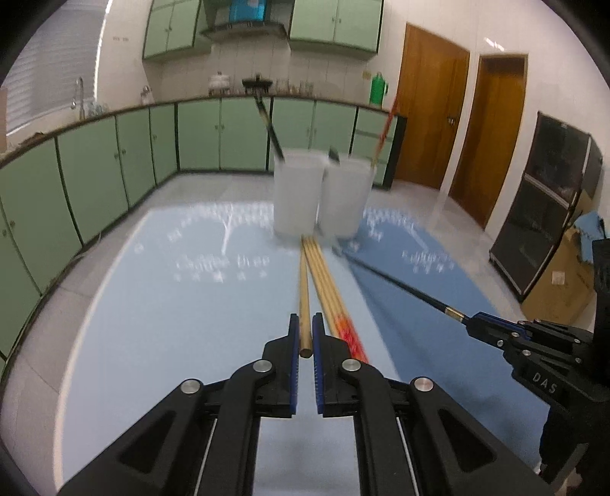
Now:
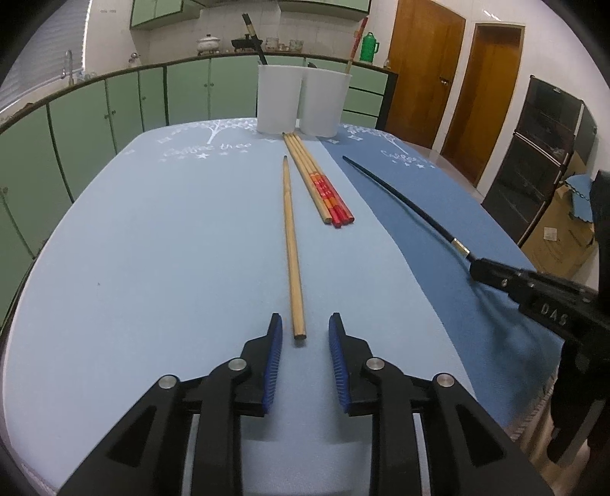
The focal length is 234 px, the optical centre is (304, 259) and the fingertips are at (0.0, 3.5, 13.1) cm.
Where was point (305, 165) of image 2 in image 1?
[328, 297]
